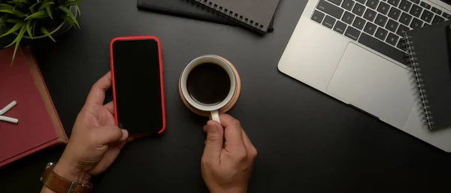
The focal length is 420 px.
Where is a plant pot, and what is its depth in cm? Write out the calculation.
Location: (57, 29)
Edge pixels: (25, 38), (76, 17)
Size in pixels = √((76 − 25)² + (38 − 17)²) = 55 px
Real size ≈ 8.1 cm
Distance from the camera = focal length × real size ÷ size in pixels = 420 × 8.1 ÷ 55 = 61.9 cm
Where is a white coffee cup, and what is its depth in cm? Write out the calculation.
Location: (202, 106)
Edge pixels: (206, 55), (213, 119)
Size in pixels = √((213 − 206)² + (119 − 55)²) = 64 px
Real size ≈ 9.2 cm
Distance from the camera = focal length × real size ÷ size in pixels = 420 × 9.2 ÷ 64 = 60.4 cm
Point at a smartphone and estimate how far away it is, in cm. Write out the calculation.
Location: (138, 84)
Edge pixels: (133, 37), (143, 133)
Size in pixels = √((143 − 133)² + (133 − 37)²) = 97 px
Real size ≈ 14.7 cm
Distance from the camera = focal length × real size ÷ size in pixels = 420 × 14.7 ÷ 97 = 63.6 cm
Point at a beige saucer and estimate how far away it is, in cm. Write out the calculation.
Location: (227, 105)
Edge pixels: (189, 109), (240, 82)
Size in pixels = √((240 − 189)² + (109 − 82)²) = 58 px
Real size ≈ 8.7 cm
Distance from the camera = focal length × real size ÷ size in pixels = 420 × 8.7 ÷ 58 = 63.0 cm
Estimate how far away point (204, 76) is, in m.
0.62
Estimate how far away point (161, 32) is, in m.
0.65
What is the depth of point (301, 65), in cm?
63.7
